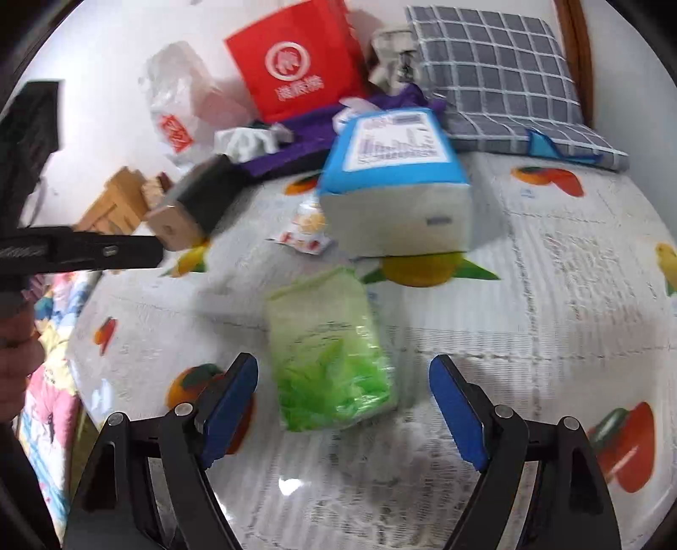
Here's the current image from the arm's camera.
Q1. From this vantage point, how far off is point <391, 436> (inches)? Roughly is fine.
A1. 4 inches

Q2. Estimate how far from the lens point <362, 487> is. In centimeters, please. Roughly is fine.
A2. 9 centimeters

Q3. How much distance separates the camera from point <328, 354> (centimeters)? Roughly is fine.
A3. 11 centimeters

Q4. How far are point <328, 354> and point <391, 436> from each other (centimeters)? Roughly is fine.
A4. 5 centimeters

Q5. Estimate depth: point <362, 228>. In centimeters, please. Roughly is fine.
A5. 16 centimeters

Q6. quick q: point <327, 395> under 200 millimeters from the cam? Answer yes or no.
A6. yes

